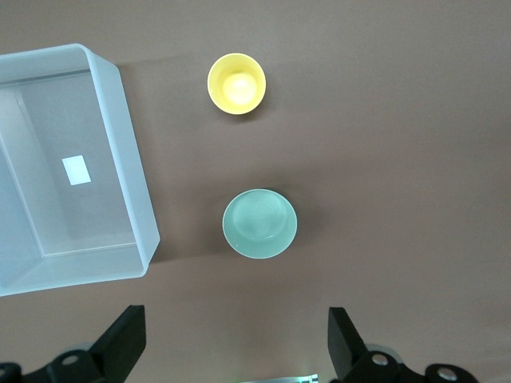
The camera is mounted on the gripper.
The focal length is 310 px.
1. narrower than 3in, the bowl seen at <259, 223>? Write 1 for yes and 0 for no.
0
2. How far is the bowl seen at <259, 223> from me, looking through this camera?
21.4in
